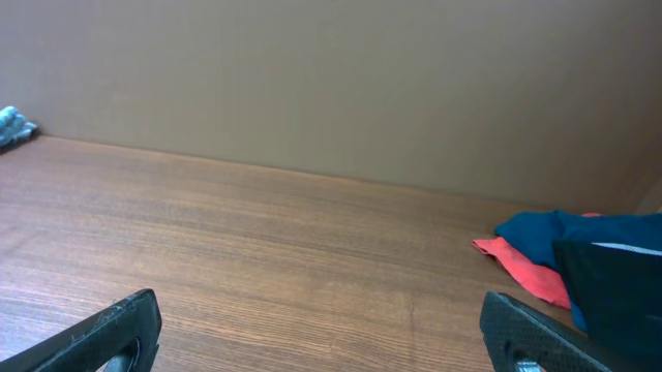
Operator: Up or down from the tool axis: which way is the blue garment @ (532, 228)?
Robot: Move the gripper down.
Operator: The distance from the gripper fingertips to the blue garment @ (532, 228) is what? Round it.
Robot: 45 cm from the fingertips.
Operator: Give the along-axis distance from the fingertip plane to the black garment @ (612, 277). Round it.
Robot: It's 21 cm.
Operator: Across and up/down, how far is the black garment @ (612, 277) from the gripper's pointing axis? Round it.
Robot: Go 30 cm right and 16 cm down.
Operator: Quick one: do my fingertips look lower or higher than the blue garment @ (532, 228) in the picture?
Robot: In the picture, the fingertips appear lower than the blue garment @ (532, 228).
